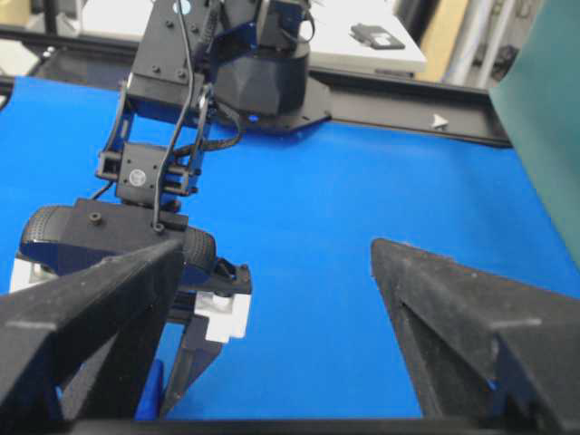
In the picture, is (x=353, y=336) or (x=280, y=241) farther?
(x=280, y=241)

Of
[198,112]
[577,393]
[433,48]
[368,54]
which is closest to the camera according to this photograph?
[577,393]

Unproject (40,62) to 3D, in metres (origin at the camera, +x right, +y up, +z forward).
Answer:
(-0.343, 0.228, 0.821)

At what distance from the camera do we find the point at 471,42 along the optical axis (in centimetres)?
263.5

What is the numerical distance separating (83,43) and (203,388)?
2.061ft

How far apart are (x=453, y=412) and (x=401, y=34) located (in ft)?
4.078

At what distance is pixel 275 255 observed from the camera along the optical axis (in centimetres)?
57.5

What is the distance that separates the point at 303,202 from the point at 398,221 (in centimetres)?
10.6

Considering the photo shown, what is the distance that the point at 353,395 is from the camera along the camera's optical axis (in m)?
0.461

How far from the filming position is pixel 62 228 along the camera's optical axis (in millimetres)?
292

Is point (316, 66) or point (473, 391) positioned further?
point (316, 66)

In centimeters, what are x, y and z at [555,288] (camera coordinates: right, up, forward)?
(27.4, -6.4, 59.7)

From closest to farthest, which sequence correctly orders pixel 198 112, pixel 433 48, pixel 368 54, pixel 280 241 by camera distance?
pixel 198 112 < pixel 280 241 < pixel 368 54 < pixel 433 48

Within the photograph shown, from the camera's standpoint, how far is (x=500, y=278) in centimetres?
11.2

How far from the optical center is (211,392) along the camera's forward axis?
440 millimetres

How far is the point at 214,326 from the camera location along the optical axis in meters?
0.338

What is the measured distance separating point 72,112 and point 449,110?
534 millimetres

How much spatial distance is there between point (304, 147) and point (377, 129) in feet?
0.399

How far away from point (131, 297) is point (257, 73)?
64.6 centimetres

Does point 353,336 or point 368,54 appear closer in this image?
point 353,336

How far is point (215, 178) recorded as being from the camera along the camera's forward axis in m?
0.660

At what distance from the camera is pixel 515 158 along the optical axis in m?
0.796

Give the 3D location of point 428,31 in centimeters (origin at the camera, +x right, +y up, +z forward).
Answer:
(62.3, 85.4, 258.4)
